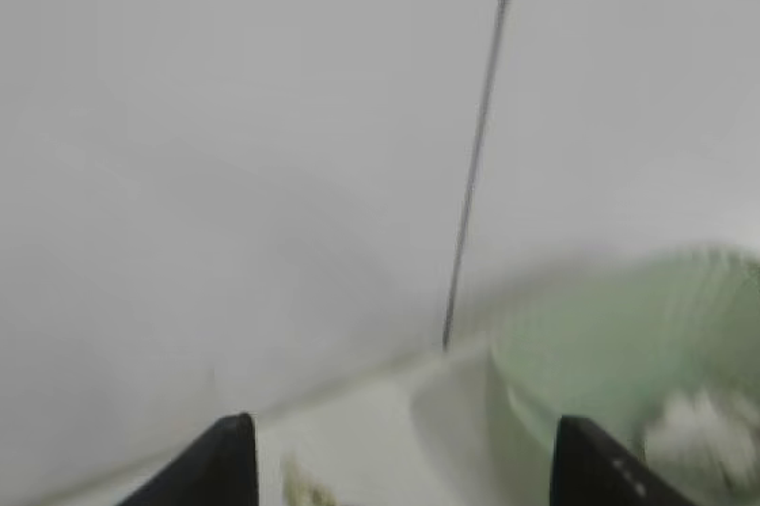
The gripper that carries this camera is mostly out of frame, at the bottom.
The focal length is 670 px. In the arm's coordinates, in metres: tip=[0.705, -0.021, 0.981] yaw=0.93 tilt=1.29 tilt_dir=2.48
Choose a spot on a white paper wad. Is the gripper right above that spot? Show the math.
White paper wad: at (707, 430)
Where the gripper would land: below the image
Gap right in the image ≈ 0.192 m
Gap up in the image ≈ 0.182 m
Image right, in the arm's axes = (cos(yaw), sin(yaw)) = (cos(0.93), sin(0.93)) = (0.598, 0.802)
Image up, in the arm's axes = (-sin(yaw), cos(yaw)) = (-0.802, 0.598)
Move = gap right · image right + gap up · image up = 0.192 · (0.598, 0.802) + 0.182 · (-0.802, 0.598) = (-0.031, 0.263) m
Goal = tip + move = (0.705, -0.021) + (-0.031, 0.263) = (0.674, 0.242) m
Distance to move = √((-0.031)² + 0.263²) = 0.265 m
Lined up (within 0.02 m)? 0.265 ≥ 0.02, so no
